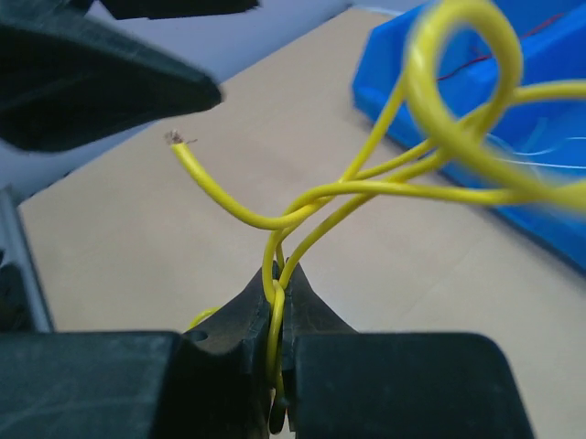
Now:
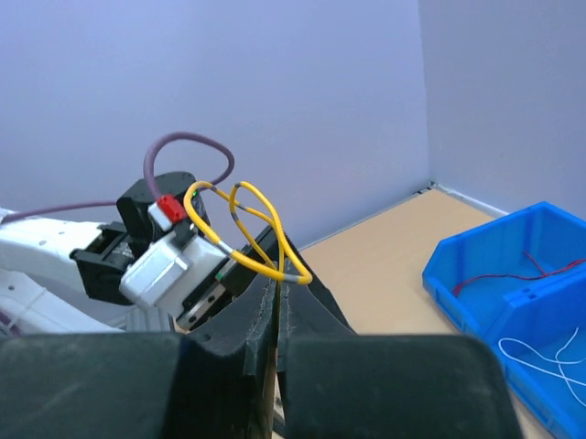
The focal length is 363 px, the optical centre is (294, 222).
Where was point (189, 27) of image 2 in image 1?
out of view
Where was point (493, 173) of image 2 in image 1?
out of view
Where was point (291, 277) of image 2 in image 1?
moved
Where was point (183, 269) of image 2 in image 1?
out of view
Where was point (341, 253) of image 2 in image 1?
[245, 97]
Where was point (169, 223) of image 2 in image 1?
out of view
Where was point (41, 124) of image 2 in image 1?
out of view
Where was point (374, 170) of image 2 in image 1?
out of view
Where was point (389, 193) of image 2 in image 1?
[298, 22]
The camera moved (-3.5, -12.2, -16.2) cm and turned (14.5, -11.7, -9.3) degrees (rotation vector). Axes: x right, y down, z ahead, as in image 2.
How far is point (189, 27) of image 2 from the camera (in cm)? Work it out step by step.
Match in image 1: out of view, so can't triangulate
Depth by eye ≈ 63.1 cm
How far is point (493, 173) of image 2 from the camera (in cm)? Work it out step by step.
Match in image 1: out of view, so can't triangulate
Depth by eye ≈ 78.7 cm
